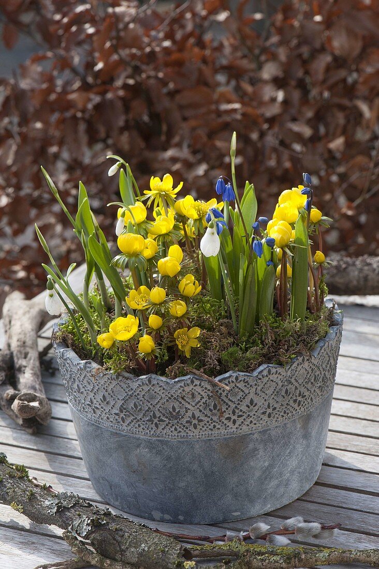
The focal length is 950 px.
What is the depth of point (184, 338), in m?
0.89
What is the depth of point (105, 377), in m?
0.88
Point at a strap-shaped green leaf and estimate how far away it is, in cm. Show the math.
Location: (299, 272)
Edges: (297, 318), (301, 216)
Span in pixels = √((301 − 297)² + (318 − 216)²) = 102 px
True span ≈ 9.8 cm
Distance = focal length × true span ÷ span in pixels = 950 × 9.8 ÷ 102 = 91.3 cm
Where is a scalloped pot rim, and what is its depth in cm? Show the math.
Location: (219, 378)
Edges: (73, 362), (335, 335)
Span in pixels = √((335 − 73)² + (362 − 335)²) = 263 px
True span ≈ 25.5 cm
Distance = focal length × true span ÷ span in pixels = 950 × 25.5 ÷ 263 = 92.1 cm
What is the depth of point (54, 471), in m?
1.03
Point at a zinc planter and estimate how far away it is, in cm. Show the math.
Location: (204, 434)
Edges: (81, 444), (327, 428)
Span in pixels = √((327 − 81)² + (444 − 428)²) = 247 px
True span ≈ 23.6 cm
Distance = focal length × true span ÷ span in pixels = 950 × 23.6 ÷ 247 = 90.8 cm
